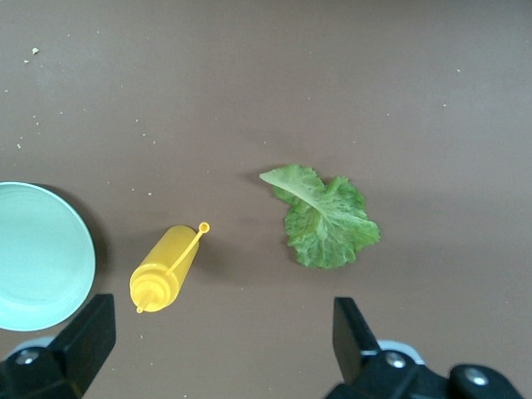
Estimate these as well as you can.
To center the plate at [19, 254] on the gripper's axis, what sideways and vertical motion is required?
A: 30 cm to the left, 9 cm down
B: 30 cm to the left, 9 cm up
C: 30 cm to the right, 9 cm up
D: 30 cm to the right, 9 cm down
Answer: A
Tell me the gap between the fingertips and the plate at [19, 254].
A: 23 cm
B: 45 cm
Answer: B
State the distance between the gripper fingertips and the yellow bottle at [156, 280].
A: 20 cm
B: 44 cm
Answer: A
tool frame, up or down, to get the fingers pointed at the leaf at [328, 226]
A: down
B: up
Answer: A
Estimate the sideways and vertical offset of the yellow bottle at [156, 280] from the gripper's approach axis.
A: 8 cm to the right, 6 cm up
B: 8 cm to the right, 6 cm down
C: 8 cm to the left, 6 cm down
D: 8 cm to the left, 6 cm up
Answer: C
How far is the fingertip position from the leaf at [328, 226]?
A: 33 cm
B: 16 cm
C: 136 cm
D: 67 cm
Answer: A
